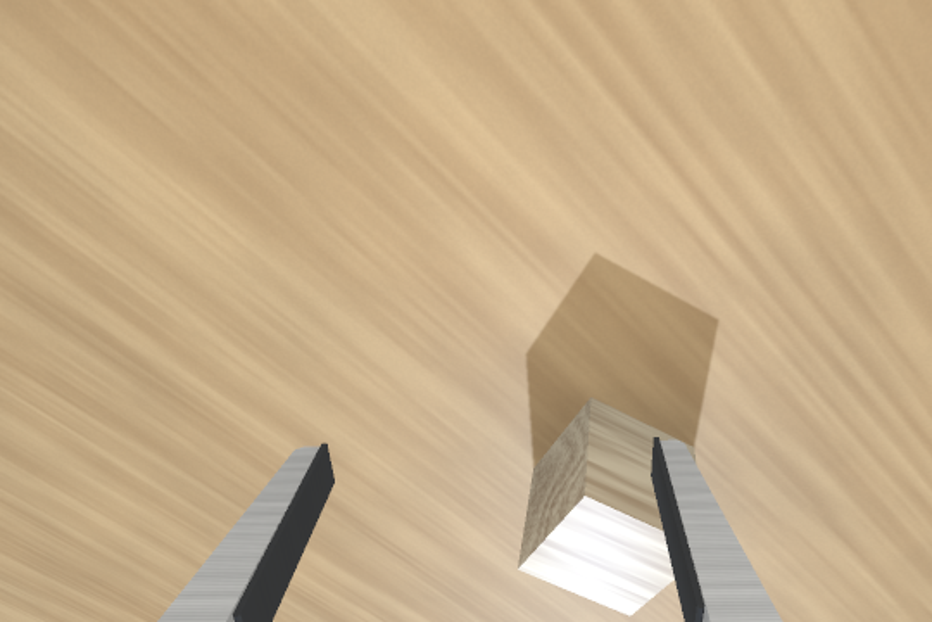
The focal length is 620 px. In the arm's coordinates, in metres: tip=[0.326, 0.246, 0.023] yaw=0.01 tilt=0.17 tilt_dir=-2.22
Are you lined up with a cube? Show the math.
Cube: at (599, 512)
Spot straight below the gripper: (532, 286)
Gap right in the image ~ 0.019 m
Gap up in the image ~ -0.039 m
Image right, in the arm's axes = (cos(yaw), sin(yaw)) = (cos(0.01), sin(0.01)) = (1.000, 0.010)
Image up, in the arm's axes = (-sin(yaw), cos(yaw)) = (-0.010, 1.000)
Move = gap right * image right + gap up * image up = 0.019 * (1.000, 0.010) + (-0.039) * (-0.010, 1.000) = (0.019, -0.039) m
Target = tip + move = (0.326, 0.246) + (0.019, -0.039) = (0.345, 0.207) m
Length of the move = sqrt(0.019**2 + (-0.039)**2) = 0.043 m
Lined up (within 0.02 m)? 0.043 >= 0.02, so no
